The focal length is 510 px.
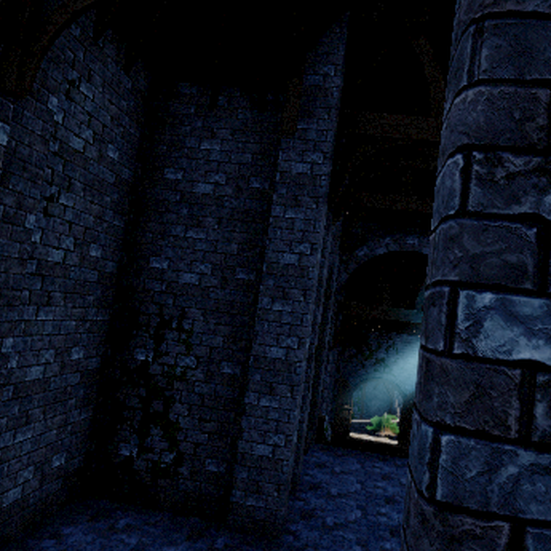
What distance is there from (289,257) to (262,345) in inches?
56.9

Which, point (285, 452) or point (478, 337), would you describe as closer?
point (478, 337)

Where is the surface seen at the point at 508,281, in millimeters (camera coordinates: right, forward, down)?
(658, 1407, 17)

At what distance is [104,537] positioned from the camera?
7.27 meters

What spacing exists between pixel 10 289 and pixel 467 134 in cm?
597

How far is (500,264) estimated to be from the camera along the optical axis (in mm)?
1414

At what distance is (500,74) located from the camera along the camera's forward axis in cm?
146

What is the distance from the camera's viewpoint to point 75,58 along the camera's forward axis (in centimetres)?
676

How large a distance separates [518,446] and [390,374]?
2494 cm

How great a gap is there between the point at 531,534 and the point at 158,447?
25.9 feet

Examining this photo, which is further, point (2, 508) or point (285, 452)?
point (285, 452)

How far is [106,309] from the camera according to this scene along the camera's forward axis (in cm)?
849

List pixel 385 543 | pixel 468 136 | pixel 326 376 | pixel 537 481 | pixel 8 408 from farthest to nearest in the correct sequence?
1. pixel 326 376
2. pixel 385 543
3. pixel 8 408
4. pixel 468 136
5. pixel 537 481

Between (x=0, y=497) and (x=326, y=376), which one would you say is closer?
(x=0, y=497)

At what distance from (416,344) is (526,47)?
82.0ft

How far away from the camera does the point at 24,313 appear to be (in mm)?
6486

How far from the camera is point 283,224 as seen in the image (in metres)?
8.18

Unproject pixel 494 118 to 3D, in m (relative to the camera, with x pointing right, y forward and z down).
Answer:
(0.64, 1.45, -0.46)

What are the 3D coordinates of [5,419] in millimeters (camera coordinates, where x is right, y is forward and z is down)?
(-3256, 6416, 1735)

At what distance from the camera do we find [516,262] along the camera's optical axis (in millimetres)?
1408

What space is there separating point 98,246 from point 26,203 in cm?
182

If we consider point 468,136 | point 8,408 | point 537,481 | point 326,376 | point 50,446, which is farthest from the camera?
point 326,376

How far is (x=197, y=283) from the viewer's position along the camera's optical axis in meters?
8.62
